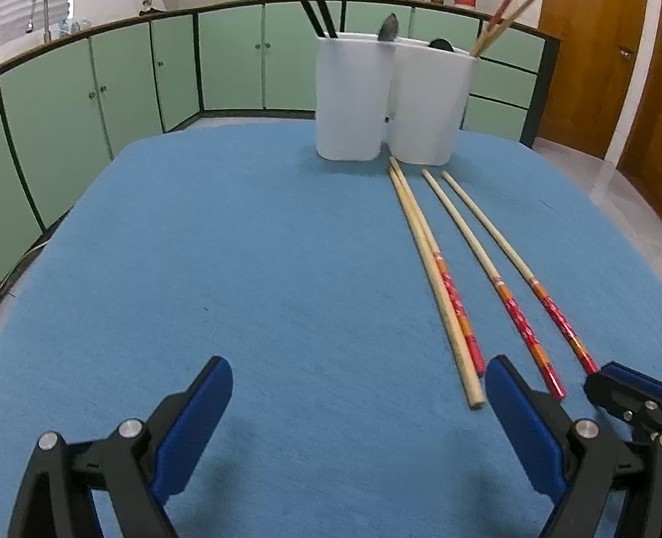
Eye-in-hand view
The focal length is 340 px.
**Find the distance between the point at 87,175 and the camera. I need it in m.**
1.155 m

**If I drew a straight line from the point at 231,57 to the point at 550,428, how long would it be? I need it in m.**
2.213 m

**Could you estimate how far the point at 285,457 is from the camera? I need it in m.**
0.124 m

**How far does the point at 550,428 lie from the point of view of this shot? I need it in m.**
0.064 m

**farther from camera: the point at 310,457 or the point at 441,275?**
The point at 441,275

